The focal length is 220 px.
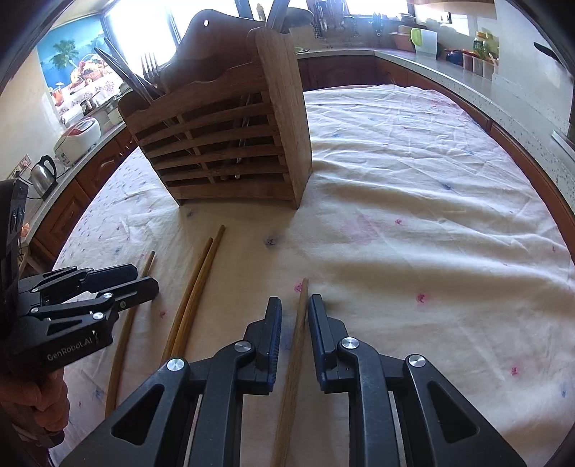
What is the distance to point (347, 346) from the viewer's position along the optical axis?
0.074m

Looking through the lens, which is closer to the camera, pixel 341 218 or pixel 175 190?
pixel 341 218

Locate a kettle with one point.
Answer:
(45, 172)

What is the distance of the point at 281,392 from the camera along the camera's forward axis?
9.7cm

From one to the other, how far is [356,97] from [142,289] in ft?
1.348

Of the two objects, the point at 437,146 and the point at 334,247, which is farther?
the point at 437,146

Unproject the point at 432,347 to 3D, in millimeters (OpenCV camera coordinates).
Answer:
(75, 54, 92)

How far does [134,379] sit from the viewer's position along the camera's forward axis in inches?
4.22

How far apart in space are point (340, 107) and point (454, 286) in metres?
0.306

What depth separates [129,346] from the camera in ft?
0.406

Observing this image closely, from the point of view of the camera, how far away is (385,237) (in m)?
0.139

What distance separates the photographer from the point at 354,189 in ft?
0.565

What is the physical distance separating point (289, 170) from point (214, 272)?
0.090 meters

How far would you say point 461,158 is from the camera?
0.176 metres

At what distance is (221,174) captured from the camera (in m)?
0.165

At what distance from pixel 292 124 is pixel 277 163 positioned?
0.103 feet

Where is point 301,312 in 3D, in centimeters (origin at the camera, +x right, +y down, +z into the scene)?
(0.6, 3.8, 12.2)

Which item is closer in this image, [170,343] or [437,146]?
[170,343]
